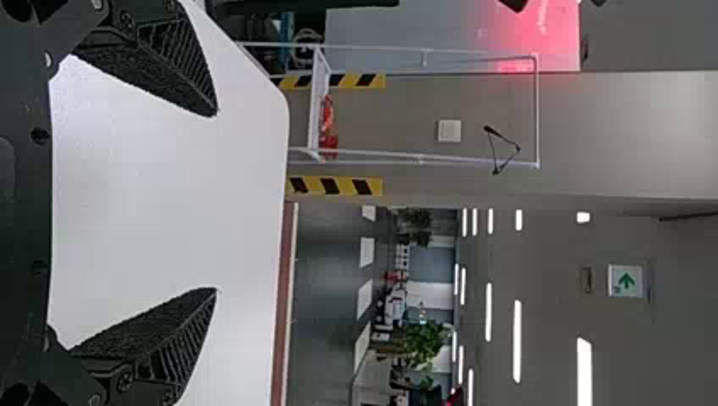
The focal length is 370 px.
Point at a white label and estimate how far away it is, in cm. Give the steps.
Pixel: (624, 274)
Endpoints: (608, 281), (642, 281)
Apparent size = 642 - 608 = 34 px
Physical size ≈ 23.4 cm
Depth = focal length · physical size / apparent size = 370 · 23.4 / 34 = 254.6 cm
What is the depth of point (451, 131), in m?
2.03
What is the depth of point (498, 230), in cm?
745.0
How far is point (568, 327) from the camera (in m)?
4.04
